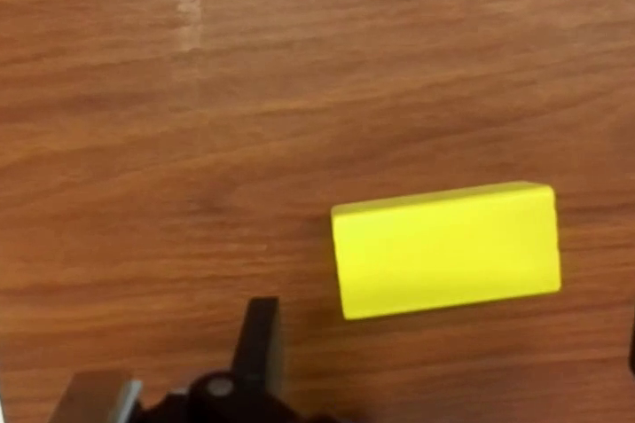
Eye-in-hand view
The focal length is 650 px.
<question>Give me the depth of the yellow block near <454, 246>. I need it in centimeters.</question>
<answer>17.7 centimeters.</answer>
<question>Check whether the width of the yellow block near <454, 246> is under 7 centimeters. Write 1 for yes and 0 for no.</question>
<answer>1</answer>
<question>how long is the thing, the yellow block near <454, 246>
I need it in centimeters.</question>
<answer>5.9 centimeters.</answer>
